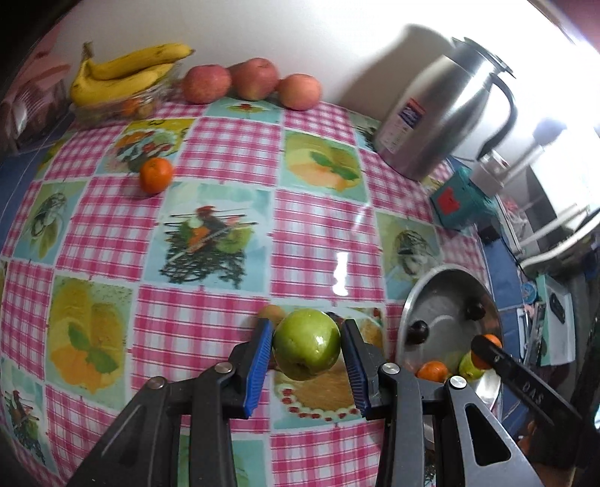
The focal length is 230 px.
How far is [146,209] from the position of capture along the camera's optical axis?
0.19 meters

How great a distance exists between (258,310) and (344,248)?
0.11 m

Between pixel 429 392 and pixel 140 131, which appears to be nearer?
pixel 429 392

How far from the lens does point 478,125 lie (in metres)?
0.36

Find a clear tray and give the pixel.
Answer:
(147,103)

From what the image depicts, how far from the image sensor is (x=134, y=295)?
16.5 cm

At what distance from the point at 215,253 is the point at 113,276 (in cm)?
10.8

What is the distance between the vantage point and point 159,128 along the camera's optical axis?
9.18 inches

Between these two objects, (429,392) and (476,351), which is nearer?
(429,392)

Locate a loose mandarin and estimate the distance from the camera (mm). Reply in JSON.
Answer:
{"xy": [156, 175], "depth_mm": 183}

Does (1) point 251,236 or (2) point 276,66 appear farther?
(2) point 276,66

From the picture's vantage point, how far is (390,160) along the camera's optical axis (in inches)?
12.96

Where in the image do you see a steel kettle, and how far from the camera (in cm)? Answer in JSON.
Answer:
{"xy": [439, 116], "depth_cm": 23.3}

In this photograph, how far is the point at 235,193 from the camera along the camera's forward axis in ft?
0.76

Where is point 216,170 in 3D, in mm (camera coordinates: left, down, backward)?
(100, -107, -235)

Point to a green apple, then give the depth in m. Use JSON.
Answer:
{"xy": [306, 348], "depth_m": 0.108}

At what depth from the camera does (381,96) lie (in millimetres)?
348

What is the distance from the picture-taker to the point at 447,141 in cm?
26.6

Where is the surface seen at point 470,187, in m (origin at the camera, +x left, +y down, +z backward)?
(-0.240, -0.111, -0.256)

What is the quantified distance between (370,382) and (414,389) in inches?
0.62

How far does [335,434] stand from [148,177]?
0.30 m

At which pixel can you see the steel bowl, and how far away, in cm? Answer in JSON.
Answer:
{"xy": [450, 277], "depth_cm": 25.5}

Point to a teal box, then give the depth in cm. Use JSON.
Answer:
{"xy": [461, 200], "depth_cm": 27.5}
